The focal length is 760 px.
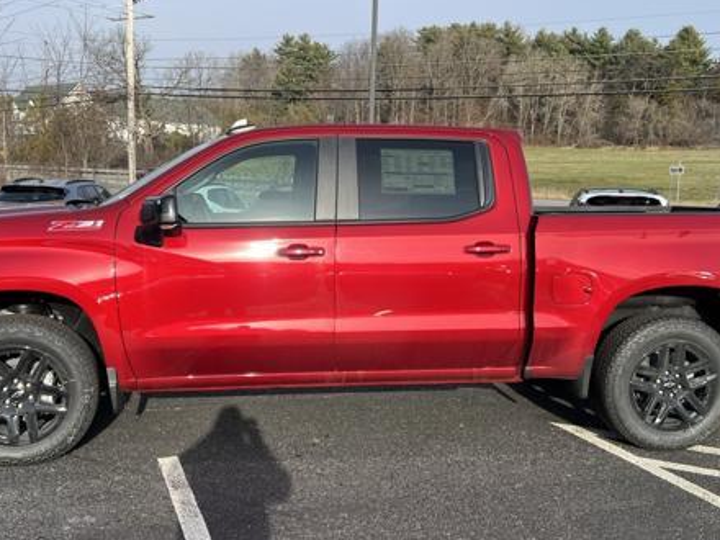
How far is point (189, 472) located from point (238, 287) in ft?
3.50

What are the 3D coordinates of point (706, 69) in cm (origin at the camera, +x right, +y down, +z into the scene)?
(3299, -1913, 7383)

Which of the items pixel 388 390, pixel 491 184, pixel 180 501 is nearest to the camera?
pixel 180 501

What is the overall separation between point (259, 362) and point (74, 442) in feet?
3.72

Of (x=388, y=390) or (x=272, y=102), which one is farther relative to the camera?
(x=272, y=102)

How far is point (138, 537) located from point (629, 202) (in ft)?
28.4

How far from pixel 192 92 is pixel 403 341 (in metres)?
46.9

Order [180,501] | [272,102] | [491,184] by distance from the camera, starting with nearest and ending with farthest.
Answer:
1. [180,501]
2. [491,184]
3. [272,102]

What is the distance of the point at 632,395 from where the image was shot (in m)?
4.58

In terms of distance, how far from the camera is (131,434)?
15.4ft

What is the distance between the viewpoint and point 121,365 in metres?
4.13

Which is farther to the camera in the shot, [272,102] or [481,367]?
[272,102]

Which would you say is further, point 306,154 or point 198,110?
point 198,110

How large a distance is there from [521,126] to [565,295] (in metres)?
71.4

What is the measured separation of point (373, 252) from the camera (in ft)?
13.8

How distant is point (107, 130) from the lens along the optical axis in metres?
45.7

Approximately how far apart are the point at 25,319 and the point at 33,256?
0.40 metres

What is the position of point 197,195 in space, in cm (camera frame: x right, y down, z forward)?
(-92, -42, 422)

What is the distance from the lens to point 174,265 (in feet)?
13.3

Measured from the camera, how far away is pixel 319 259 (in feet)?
13.7

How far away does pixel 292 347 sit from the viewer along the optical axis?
4233 mm

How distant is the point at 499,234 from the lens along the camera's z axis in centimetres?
436

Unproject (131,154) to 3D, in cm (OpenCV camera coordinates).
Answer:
(-946, -478, 3100)
